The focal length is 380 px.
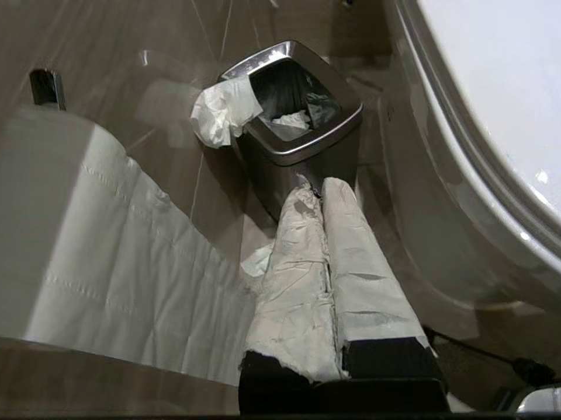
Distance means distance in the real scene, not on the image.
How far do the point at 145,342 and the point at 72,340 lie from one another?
2.55 inches

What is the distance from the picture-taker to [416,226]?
2.233ft

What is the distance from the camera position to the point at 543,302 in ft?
1.289

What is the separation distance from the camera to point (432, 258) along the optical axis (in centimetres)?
65.3

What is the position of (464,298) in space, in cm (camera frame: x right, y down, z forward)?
(32.3, 15.6, 65.3)

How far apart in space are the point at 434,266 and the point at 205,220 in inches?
15.89

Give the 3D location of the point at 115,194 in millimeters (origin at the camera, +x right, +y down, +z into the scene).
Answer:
(-82, -8, 188)

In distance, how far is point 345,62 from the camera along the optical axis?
1041mm

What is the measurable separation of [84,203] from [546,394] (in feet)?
1.578

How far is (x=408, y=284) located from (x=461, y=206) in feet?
1.182

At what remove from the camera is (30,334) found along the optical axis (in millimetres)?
138

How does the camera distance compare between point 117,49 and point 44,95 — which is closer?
point 44,95

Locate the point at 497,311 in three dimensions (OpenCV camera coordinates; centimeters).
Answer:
(38.5, 18.2, 66.2)

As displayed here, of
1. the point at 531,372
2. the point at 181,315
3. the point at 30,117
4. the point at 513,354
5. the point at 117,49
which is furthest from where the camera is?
the point at 513,354

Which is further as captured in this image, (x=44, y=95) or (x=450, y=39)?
(x=450, y=39)

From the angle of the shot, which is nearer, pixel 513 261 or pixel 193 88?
pixel 513 261

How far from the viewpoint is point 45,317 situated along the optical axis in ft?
0.473

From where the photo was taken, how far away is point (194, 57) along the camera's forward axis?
1.831 ft

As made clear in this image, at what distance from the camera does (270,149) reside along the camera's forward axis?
1.799 feet

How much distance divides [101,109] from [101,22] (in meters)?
0.076

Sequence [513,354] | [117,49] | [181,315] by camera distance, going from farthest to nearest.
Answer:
1. [513,354]
2. [117,49]
3. [181,315]

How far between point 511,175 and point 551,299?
0.467 feet

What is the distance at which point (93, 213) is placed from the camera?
17.1cm
